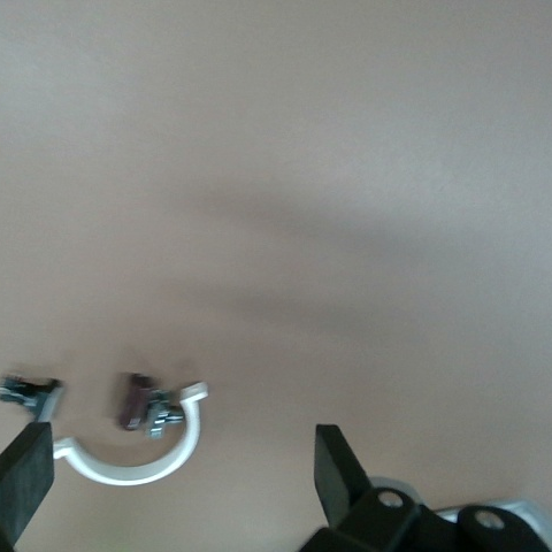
the white curved clamp L/R of the jaws	Left
end effector approach offset of the white curved clamp	37 centimetres
gripper-frame up/down to the white curved clamp	Down: 21 centimetres
